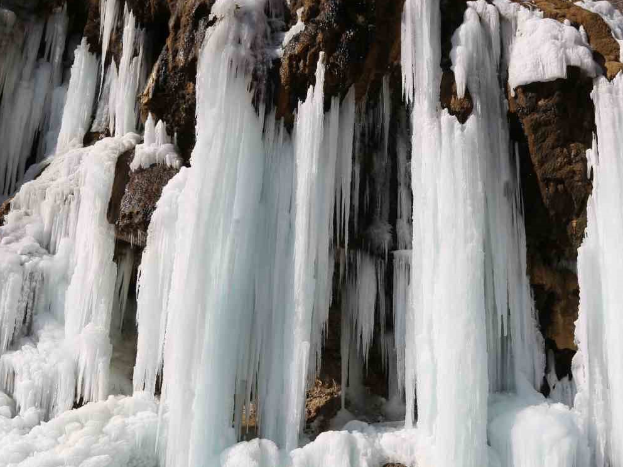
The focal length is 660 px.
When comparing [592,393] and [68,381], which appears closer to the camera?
[592,393]

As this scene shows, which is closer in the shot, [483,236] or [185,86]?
[483,236]

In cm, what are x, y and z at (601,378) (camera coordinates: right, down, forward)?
(272, 136, 614)

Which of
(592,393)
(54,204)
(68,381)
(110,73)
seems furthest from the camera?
(110,73)

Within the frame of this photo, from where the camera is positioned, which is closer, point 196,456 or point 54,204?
point 196,456

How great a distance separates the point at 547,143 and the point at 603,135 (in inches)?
21.7

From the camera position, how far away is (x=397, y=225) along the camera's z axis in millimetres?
7788

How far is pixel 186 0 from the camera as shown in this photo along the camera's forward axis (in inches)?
322

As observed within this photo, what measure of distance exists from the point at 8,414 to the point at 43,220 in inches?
103

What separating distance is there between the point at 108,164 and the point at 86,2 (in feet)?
15.7

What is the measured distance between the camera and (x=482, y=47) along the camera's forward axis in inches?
281

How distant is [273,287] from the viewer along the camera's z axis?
22.6 feet

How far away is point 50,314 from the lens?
8.06 meters

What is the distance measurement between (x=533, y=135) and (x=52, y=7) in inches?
342

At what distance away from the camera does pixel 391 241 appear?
775cm

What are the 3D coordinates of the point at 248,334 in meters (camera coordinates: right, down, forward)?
(-0.65, 1.04, 6.81)

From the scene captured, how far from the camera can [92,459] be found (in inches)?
243

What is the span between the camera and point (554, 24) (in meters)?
7.03

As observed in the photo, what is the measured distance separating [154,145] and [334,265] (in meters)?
2.75

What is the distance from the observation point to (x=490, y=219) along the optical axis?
6717mm

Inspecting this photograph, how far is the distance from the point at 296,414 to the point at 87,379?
2.47 m

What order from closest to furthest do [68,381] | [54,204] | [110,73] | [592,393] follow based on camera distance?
[592,393]
[68,381]
[54,204]
[110,73]

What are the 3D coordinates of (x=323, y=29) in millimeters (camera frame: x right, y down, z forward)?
(129, -2212, 7248)
